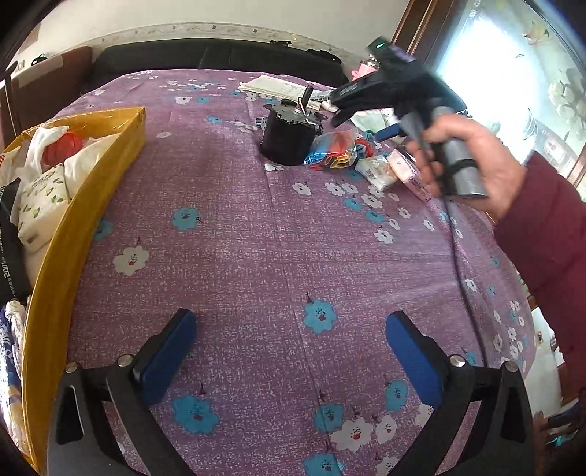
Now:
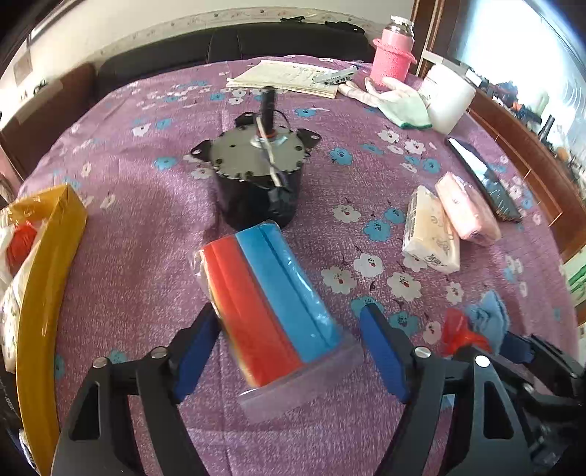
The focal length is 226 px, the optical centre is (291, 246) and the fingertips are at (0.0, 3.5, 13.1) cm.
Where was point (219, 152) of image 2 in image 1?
[277, 111]
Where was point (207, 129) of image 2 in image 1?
[238, 110]
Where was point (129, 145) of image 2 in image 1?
[173, 107]
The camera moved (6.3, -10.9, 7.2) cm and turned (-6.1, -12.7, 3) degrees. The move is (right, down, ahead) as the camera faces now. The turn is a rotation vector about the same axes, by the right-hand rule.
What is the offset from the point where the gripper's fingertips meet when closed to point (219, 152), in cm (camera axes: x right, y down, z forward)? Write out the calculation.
Same point in image 1: (277, 111)
Lens distortion: significant, but it mostly cancels in the depth
Corrected for the turn = (277, 111) rotated by (6.1, 12.7, -3) degrees = (320, 74)
Shift in x = 320 - 219 = 101 px
Pixels from centre = 320 - 291 = 29 px
Depth = (focal length * move right - pixels from centre * move ahead) / shift = (226 * 6.3 - 29 * 7.2) / 101 = (1423.8 - 208.8) / 101 = 1215 / 101 = 12.0 cm
Right of the camera ≈ -4.3 cm
Down from the camera ≈ -5.5 cm
Offset = (right, down, depth) - fingertips = (-4.3, -5.5, 12.0) - (0.0, 3.5, 13.1) = (-4.3, -9.0, -1.1) cm
Would closing now pinch that exact spot? no
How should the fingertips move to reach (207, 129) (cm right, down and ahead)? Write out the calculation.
Same point in image 1: (238, 110)
Lens distortion: significant, but it mostly cancels in the depth
Corrected for the turn = (238, 110) rotated by (6.1, 12.7, -3) degrees = (279, 82)
Shift in x = 279 - 207 = 72 px
Pixels from centre = 279 - 291 = -12 px
Depth = (focal length * move right - pixels from centre * move ahead) / shift = (226 * 6.3 - (-12) * 7.2) / 72 = (1423.8 - (-86.4)) / 72 = 1510.2 / 72 = 21.0 cm
Right of the camera ≈ -9.2 cm
Down from the camera ≈ -12.8 cm
Offset = (right, down, depth) - fingertips = (-9.2, -12.8, 21.0) - (0.0, 3.5, 13.1) = (-9.2, -16.3, 7.9) cm
Would closing now pinch that exact spot? no
